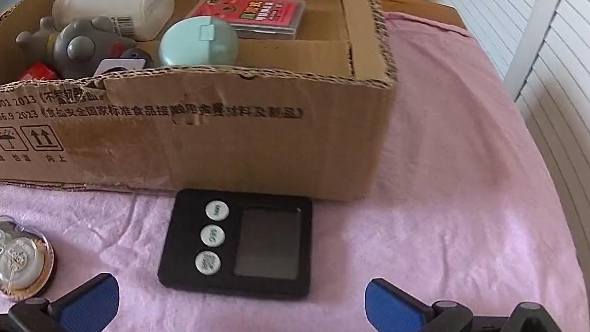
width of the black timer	7 cm
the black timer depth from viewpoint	18 cm
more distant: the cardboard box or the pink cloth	The pink cloth
